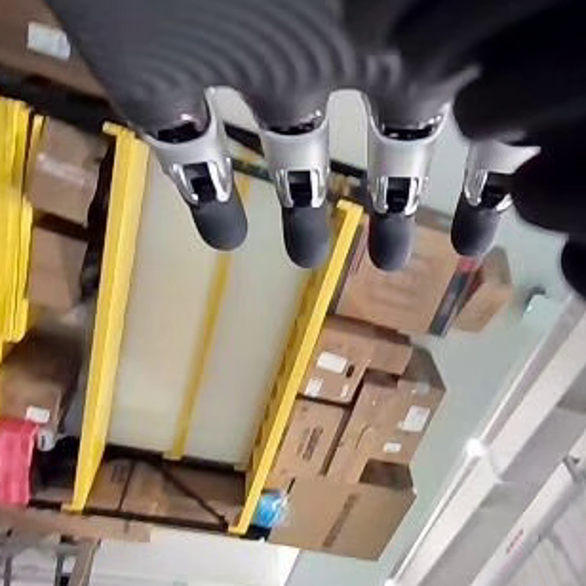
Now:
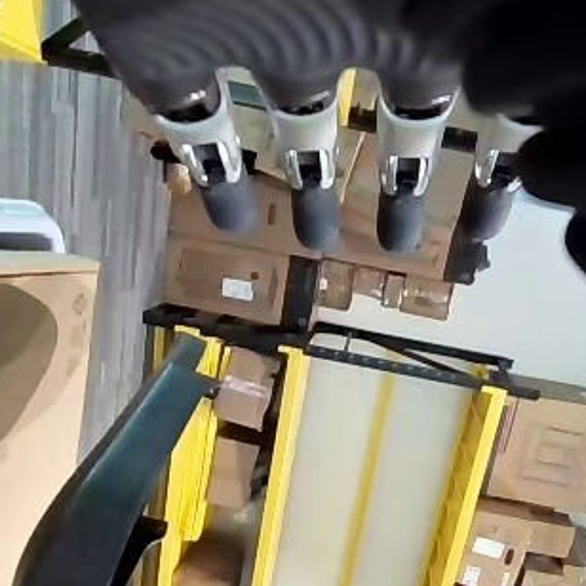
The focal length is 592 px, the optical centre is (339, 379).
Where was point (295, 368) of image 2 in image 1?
[126, 155]
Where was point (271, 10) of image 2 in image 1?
on the gripper
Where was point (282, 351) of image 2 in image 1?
[108, 130]
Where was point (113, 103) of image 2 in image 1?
out of view
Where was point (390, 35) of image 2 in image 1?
on the gripper
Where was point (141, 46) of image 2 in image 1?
on the gripper
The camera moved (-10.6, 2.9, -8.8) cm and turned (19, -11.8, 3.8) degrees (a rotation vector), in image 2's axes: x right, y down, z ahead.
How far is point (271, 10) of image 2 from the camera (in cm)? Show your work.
In image 1: it moves with the camera, so can't triangulate
Estimated depth ≈ 7.7 cm
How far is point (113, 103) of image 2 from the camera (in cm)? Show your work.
In image 1: out of view, so can't triangulate
Estimated depth ≈ 153.7 cm
